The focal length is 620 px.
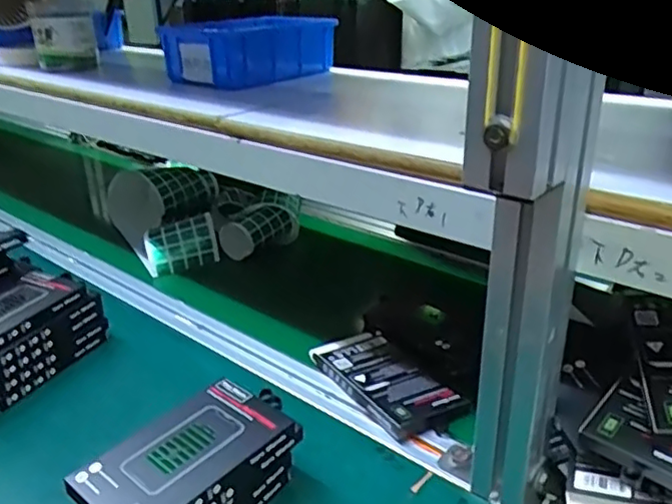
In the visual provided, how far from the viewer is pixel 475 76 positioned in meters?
0.305

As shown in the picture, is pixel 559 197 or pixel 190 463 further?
pixel 190 463

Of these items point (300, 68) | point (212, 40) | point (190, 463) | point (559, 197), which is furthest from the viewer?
point (300, 68)

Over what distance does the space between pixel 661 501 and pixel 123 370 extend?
1.705 feet

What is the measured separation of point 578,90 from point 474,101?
0.056 meters

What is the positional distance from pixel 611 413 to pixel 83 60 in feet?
2.553

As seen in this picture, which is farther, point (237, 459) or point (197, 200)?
point (197, 200)

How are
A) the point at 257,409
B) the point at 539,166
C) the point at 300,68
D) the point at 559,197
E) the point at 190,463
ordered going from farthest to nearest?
the point at 300,68 → the point at 257,409 → the point at 190,463 → the point at 559,197 → the point at 539,166

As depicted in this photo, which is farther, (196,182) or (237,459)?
(196,182)

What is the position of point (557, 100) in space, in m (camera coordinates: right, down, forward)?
(0.106, -0.073, 0.300)

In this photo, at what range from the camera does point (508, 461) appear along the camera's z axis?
0.430m

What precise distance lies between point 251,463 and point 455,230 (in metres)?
0.211

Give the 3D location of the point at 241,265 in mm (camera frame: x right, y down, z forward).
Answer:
(-124, 17, 819)

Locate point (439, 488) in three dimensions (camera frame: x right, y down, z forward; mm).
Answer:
(77, 178, 466)

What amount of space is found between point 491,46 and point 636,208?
0.139 meters

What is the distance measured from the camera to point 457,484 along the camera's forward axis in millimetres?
468

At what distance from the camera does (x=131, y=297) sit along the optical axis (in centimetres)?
68.4

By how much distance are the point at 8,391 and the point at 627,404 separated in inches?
20.13

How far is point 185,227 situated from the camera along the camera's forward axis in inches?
32.02

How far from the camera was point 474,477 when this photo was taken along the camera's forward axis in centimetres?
45.4

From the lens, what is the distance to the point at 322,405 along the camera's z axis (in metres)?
0.560

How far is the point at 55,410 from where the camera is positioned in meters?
0.625

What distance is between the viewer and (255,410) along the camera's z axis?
44.6cm
